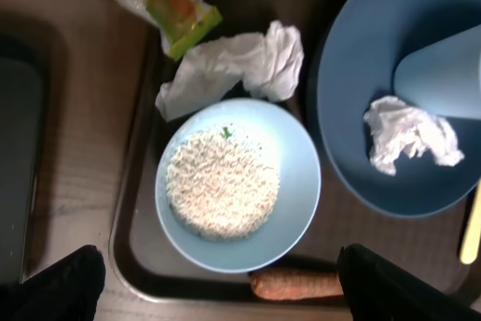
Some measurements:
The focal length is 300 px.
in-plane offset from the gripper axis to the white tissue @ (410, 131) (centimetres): right by 16.3, then down by 2.3
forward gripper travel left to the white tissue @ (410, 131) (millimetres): 168
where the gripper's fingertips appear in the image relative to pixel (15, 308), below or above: above
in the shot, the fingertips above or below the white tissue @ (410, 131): below
